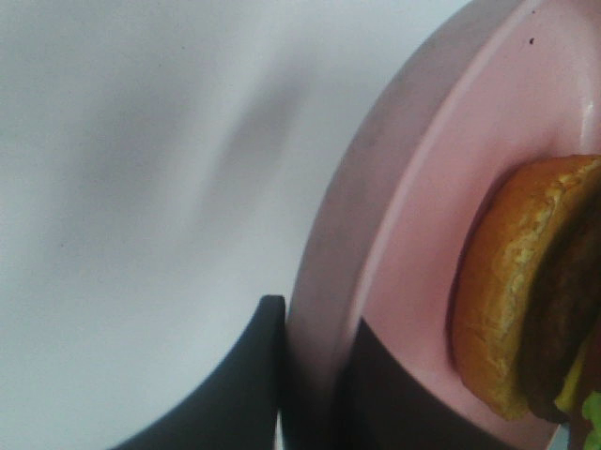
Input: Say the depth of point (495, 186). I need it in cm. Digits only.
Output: 14.7
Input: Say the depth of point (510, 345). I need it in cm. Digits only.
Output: 13.7
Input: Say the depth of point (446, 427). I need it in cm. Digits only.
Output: 6.5
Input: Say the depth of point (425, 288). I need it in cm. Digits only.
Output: 13.8
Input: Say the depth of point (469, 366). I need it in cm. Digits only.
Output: 14.6
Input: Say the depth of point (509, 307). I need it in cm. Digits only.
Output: 13.5
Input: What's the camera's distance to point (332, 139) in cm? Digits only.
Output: 28.0
